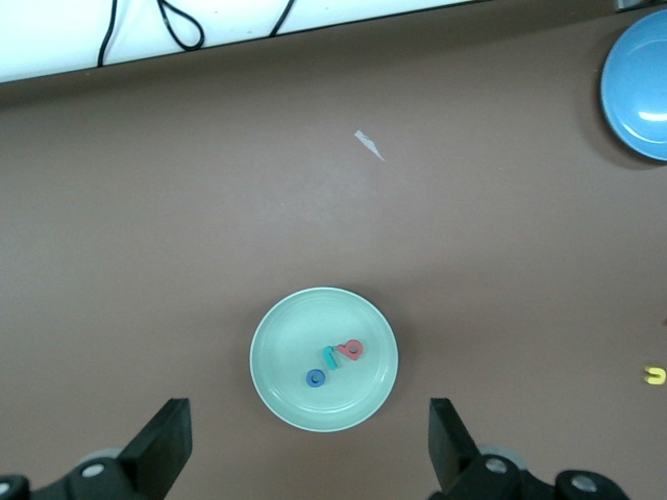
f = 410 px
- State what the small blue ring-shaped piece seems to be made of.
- It seems to be made of plastic.
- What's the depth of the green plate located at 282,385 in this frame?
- Along the camera's viewing axis, the green plate located at 282,385 is 555 millimetres out.
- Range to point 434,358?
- The range from the camera to point 434,358 is 565 millimetres.
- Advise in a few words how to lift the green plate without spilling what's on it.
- Grip the rim, keep it level
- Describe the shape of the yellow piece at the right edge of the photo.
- It is curved like the letter S.
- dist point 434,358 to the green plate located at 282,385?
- The actual distance between point 434,358 and the green plate located at 282,385 is close to 213 millimetres.
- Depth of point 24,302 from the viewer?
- The distance between the lens and point 24,302 is 554 millimetres.
